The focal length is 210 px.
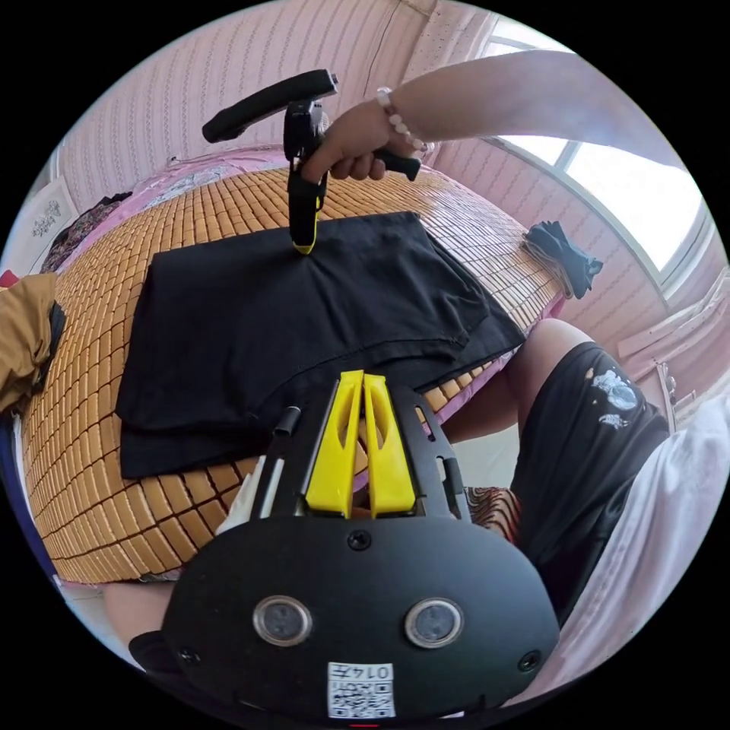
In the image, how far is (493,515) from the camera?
0.17m

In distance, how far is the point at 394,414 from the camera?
9.4cm

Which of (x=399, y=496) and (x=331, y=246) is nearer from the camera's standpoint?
(x=399, y=496)

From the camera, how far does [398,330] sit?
0.21 meters

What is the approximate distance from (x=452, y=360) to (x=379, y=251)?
0.18 m

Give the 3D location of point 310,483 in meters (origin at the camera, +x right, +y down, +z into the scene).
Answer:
(-0.019, 0.037, 0.065)

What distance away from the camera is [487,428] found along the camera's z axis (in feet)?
1.39

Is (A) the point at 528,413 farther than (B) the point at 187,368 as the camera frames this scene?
Yes

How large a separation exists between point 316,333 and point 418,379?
10.2 cm

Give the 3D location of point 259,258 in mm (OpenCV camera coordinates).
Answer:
(-136, -141, 224)

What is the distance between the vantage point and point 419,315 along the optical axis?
0.23 metres

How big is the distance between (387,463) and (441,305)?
0.21m

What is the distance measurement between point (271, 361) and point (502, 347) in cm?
26.7

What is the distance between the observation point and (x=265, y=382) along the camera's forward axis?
157 millimetres

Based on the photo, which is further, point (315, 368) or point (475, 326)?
point (475, 326)

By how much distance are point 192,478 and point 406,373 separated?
0.20m

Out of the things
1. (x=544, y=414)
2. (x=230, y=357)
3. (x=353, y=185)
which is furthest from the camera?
(x=353, y=185)

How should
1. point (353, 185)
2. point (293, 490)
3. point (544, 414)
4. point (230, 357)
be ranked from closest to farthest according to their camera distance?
point (293, 490), point (230, 357), point (544, 414), point (353, 185)

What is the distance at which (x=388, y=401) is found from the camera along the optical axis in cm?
10.0

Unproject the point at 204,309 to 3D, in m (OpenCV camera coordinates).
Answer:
(-0.168, -0.063, 0.175)

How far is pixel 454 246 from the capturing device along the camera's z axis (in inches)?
13.83

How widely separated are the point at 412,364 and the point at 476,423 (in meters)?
0.33

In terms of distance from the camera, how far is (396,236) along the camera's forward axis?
0.923ft
